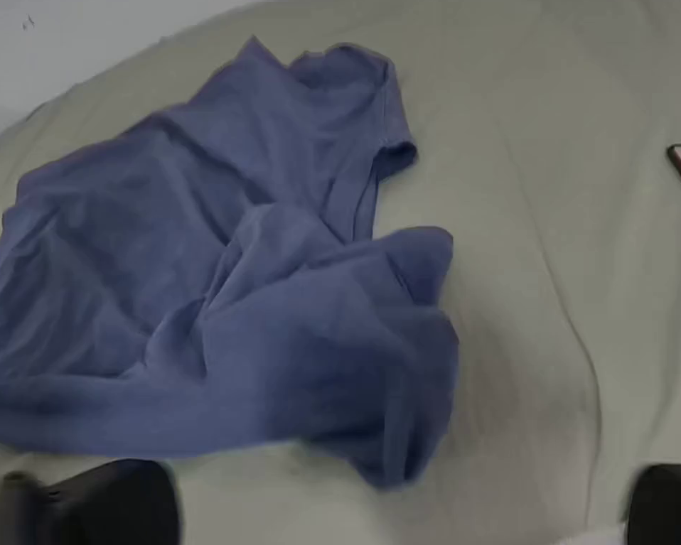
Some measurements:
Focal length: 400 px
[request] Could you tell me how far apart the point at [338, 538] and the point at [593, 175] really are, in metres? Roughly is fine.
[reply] roughly 0.30 m
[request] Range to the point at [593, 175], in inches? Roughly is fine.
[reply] About 10 in.
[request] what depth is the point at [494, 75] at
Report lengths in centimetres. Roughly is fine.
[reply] That's 36 cm.
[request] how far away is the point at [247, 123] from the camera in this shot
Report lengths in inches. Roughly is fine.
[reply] The camera is 15 in from the point at [247, 123].
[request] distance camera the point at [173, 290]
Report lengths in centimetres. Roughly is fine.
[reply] The depth is 30 cm.
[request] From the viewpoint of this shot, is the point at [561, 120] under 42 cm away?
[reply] yep
